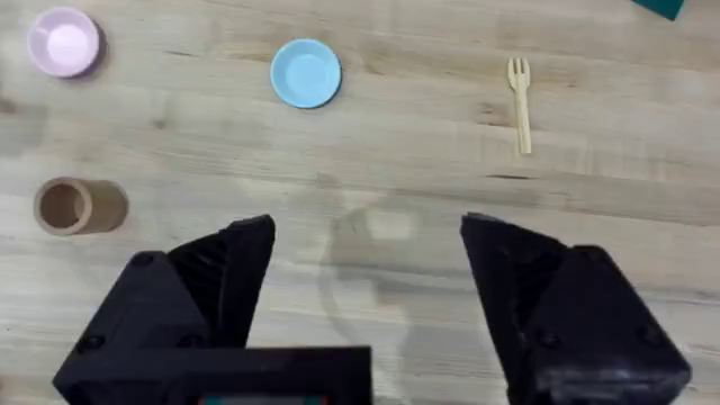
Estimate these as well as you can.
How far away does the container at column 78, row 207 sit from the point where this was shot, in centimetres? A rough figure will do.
44 centimetres

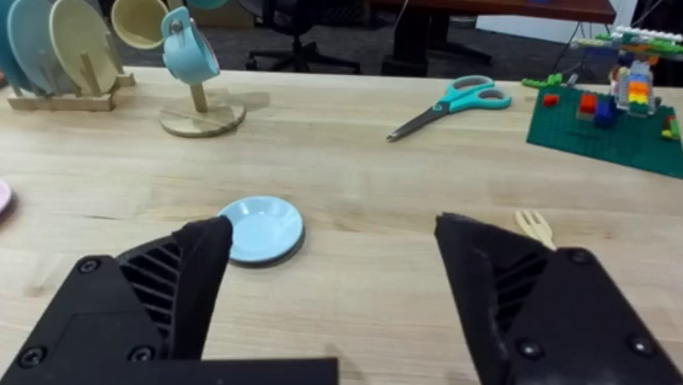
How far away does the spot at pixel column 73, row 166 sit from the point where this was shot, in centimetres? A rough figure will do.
46 centimetres

